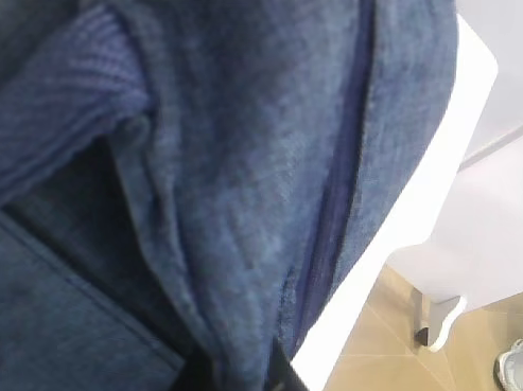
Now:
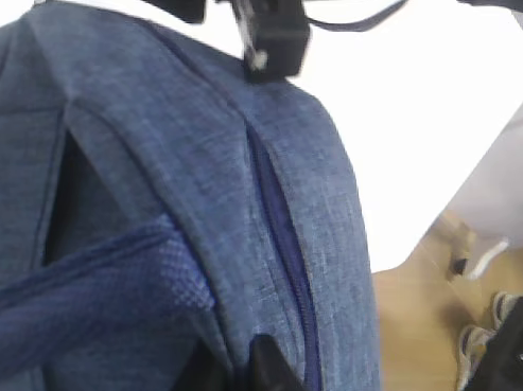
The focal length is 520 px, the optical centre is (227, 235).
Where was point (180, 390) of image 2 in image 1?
on the gripper
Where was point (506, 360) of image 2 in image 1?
out of view
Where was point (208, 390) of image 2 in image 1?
on the gripper
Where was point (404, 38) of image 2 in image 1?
out of view
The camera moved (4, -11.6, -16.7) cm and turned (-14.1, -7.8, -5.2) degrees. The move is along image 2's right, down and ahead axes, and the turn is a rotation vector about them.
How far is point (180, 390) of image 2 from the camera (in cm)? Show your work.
Same point in image 1: it moves with the camera, so can't triangulate
Depth by eye ~ 9.2 cm
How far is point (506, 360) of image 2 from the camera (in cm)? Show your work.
Same point in image 1: out of view, so can't triangulate
Depth by eye ~ 55.2 cm
